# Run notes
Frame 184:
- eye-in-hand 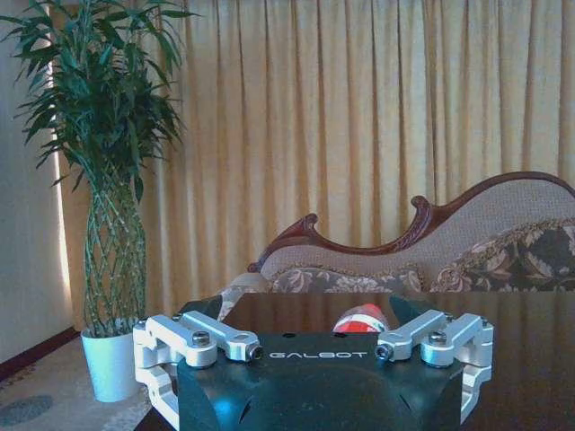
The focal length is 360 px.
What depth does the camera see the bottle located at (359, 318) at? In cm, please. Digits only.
39
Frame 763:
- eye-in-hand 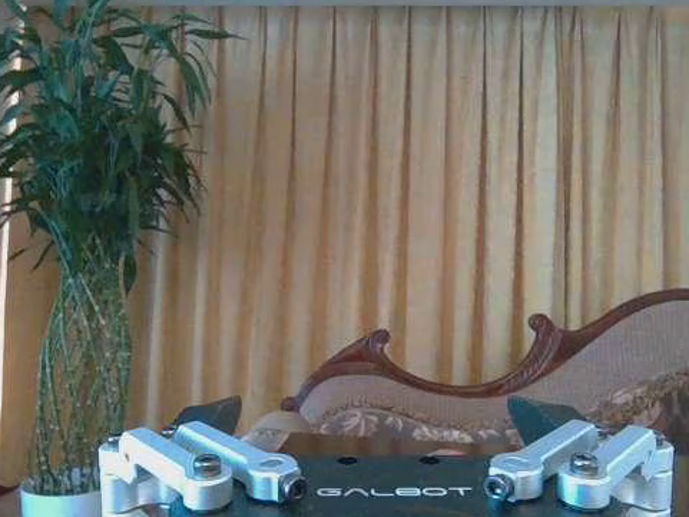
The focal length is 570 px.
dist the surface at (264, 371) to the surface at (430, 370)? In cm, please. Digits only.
75
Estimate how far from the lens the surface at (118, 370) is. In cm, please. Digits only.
202
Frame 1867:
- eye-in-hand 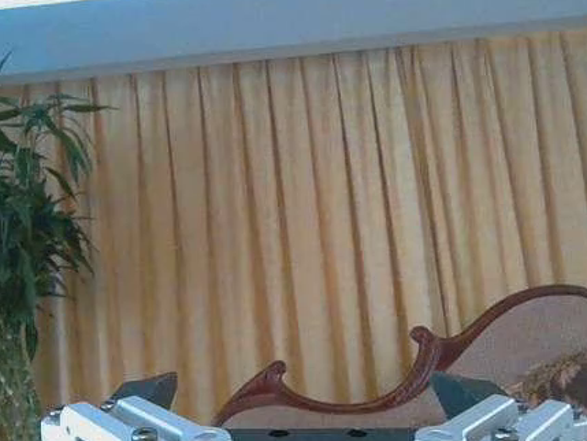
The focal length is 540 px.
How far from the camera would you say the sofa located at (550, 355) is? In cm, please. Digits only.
191
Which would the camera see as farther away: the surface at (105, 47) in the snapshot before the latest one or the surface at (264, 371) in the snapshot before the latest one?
surface at (264, 371) in the snapshot before the latest one
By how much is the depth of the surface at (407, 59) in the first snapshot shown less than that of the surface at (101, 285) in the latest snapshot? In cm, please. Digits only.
34
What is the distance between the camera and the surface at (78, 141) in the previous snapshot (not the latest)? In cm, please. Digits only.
183
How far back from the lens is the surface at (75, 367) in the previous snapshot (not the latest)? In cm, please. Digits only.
205
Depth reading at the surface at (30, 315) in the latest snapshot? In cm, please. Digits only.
189
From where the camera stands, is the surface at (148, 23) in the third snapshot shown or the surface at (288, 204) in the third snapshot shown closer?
surface at (148, 23) in the third snapshot shown
